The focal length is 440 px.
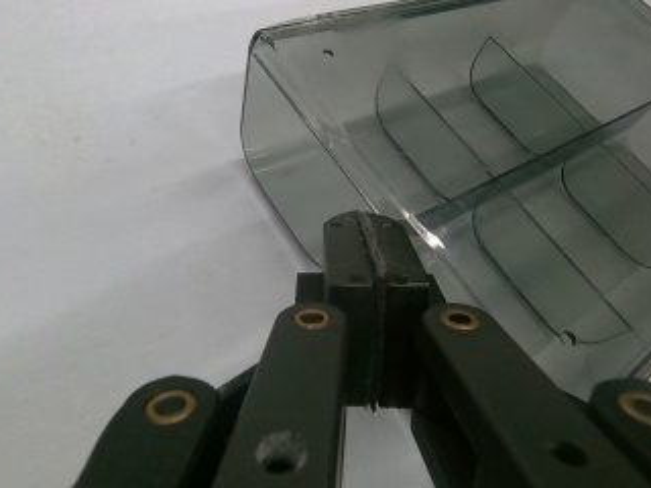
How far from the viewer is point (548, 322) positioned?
0.158 metres

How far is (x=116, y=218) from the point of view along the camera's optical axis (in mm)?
134

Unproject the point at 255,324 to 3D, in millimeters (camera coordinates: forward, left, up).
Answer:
(129, 21, -24)

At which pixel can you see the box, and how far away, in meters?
(515, 153), 0.198 meters

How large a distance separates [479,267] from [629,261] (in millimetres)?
72

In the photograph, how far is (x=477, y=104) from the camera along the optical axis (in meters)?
0.207

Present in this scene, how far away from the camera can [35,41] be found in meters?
0.162

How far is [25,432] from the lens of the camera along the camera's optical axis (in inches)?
3.99

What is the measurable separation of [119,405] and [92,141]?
3.46 inches

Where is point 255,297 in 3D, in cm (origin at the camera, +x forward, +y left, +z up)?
(13.3, 2.1, -1.6)

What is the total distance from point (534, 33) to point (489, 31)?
36 mm

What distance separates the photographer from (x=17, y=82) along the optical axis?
0.150 metres

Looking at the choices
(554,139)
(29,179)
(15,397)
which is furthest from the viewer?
(554,139)

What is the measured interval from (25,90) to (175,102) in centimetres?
5.0

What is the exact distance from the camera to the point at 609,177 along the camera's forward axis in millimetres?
207

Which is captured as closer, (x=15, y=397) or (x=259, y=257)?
(x=15, y=397)

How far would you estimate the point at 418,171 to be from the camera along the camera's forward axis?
0.177 meters

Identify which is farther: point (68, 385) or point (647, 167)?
point (647, 167)
